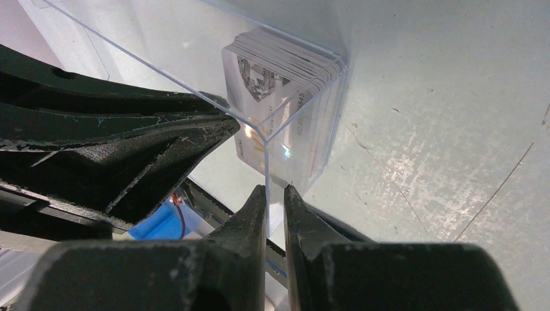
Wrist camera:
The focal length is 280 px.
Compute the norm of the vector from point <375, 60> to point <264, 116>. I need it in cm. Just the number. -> 6.0
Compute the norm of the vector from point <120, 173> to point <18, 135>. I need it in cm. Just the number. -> 4.9
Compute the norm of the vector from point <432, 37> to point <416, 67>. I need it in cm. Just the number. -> 1.3
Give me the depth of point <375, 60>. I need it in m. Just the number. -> 0.122
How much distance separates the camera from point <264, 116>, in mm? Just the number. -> 148
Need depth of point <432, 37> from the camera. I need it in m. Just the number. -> 0.102
